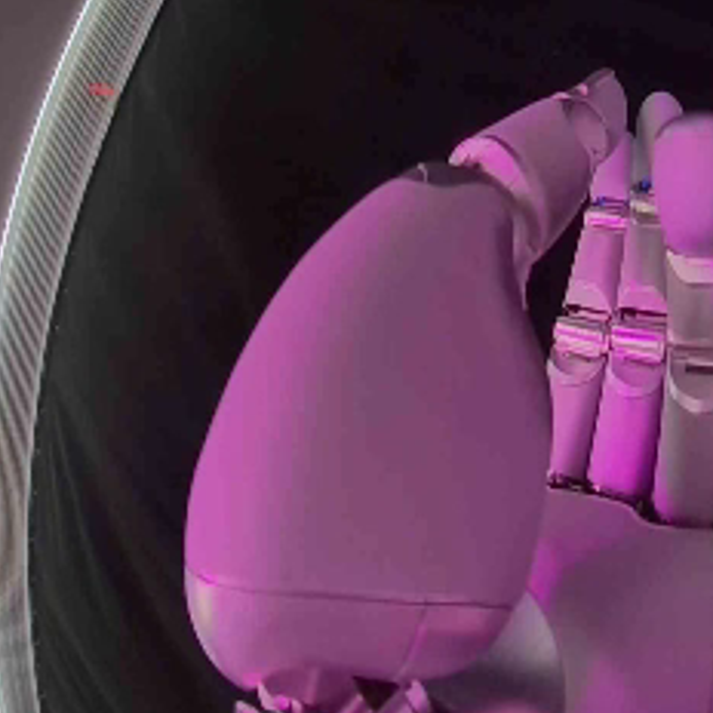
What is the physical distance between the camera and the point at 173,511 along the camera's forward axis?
3.270 ft

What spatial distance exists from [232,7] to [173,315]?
2.361ft

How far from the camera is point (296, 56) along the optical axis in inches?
35.23

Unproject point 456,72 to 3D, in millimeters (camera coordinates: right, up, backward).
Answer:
(161, 407, -663)

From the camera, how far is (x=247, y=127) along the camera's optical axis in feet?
3.160

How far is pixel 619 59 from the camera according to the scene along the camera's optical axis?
0.499 m

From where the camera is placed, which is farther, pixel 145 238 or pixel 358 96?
pixel 145 238

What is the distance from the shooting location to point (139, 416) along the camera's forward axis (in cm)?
110.8

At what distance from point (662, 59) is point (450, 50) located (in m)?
0.388

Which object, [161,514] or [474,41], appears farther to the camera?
[161,514]

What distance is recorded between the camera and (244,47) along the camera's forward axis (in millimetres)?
1015

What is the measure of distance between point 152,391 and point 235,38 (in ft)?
2.552

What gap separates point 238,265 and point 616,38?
0.843 meters

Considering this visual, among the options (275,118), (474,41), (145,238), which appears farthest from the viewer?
(145,238)

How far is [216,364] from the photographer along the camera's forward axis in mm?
955

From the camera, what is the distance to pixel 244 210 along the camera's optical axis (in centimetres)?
93.9

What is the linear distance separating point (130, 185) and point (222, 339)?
0.667 m

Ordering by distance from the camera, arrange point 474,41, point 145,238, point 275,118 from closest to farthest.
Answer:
point 474,41 → point 275,118 → point 145,238

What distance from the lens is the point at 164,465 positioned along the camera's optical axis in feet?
3.413

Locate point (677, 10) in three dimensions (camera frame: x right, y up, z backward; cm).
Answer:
(50.2, 45.2, -43.5)

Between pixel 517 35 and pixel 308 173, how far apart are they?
0.467 meters

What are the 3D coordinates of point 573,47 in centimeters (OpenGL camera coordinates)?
(34.0, 41.0, -54.2)

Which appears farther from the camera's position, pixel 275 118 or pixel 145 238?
pixel 145 238
